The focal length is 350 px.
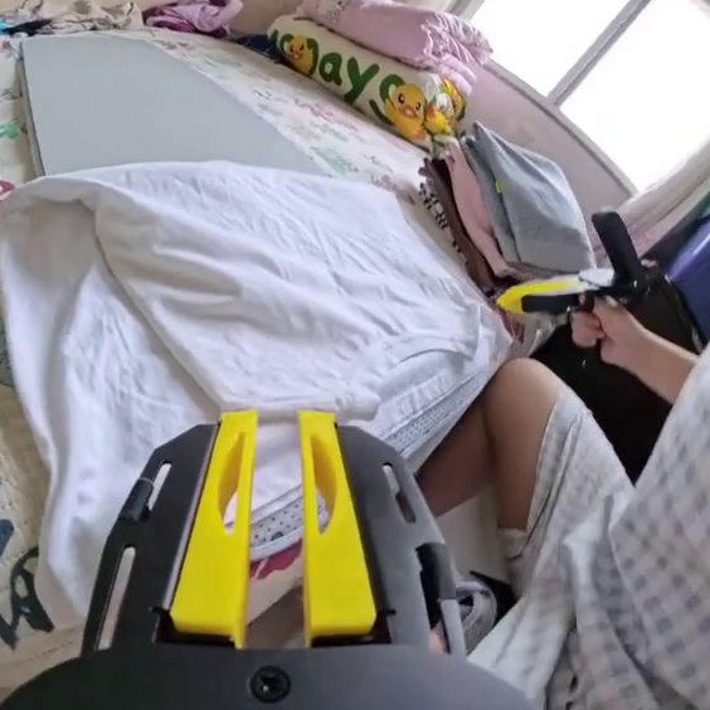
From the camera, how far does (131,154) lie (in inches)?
15.09

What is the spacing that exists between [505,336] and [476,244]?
253mm

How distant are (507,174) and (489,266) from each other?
10.20 inches

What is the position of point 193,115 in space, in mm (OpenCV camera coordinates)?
(-278, -473, 551)

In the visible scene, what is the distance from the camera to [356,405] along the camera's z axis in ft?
1.042

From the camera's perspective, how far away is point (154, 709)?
0.028 metres

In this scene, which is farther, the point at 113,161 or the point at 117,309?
the point at 113,161

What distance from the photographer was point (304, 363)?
0.988ft

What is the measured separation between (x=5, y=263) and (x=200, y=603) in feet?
1.092

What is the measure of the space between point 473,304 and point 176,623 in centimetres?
65.4

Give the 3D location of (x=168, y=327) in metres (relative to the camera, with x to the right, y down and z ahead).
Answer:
(-0.134, -0.023, 0.233)

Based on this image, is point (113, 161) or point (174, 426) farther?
point (113, 161)

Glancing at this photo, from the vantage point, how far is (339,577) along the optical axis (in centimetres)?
6.4

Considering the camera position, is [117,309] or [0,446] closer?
[0,446]

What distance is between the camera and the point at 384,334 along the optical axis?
0.403 metres

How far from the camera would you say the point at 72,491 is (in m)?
0.142

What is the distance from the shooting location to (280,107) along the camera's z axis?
87.6cm

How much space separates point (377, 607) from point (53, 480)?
0.195m

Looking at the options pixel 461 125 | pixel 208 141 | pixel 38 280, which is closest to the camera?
pixel 38 280

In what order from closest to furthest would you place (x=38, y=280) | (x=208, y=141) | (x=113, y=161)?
1. (x=38, y=280)
2. (x=113, y=161)
3. (x=208, y=141)

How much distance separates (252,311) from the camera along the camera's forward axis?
0.938 ft

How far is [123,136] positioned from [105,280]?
353mm

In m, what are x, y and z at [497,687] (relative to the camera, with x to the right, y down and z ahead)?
(0.029, 0.054, 0.041)
